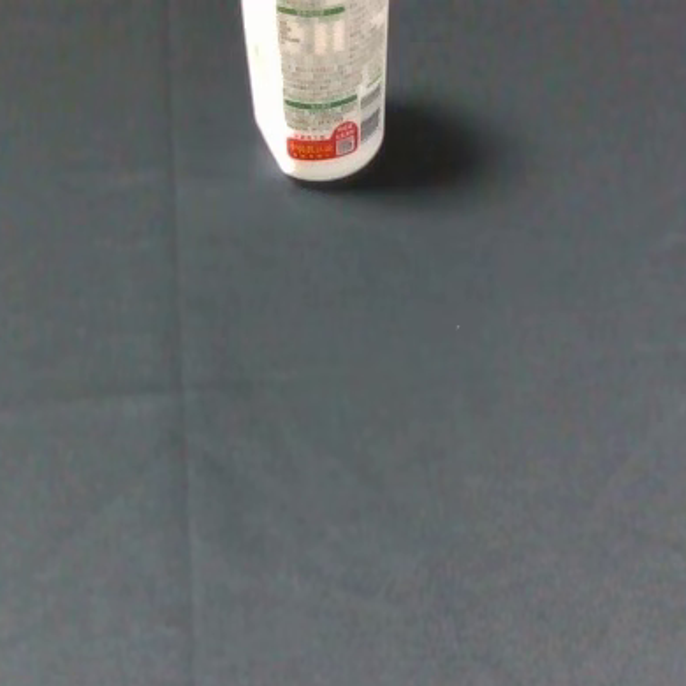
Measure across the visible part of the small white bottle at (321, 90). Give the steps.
Actual size ≈ 5.3 cm
Opposite edges: (252, 90), (384, 90)
Size in pixels = 384 − 252 = 132 px
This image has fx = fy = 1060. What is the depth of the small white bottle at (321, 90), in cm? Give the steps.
Depth = focal length × actual size / size in pixels = 1060 × 5.3 / 132 = 42.6 cm
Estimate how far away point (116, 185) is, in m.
0.456
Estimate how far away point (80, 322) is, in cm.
42.5
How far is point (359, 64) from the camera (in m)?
0.408
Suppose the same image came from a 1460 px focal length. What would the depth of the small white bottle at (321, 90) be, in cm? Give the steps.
Depth = focal length × actual size / size in pixels = 1460 × 5.3 / 132 = 58.6 cm
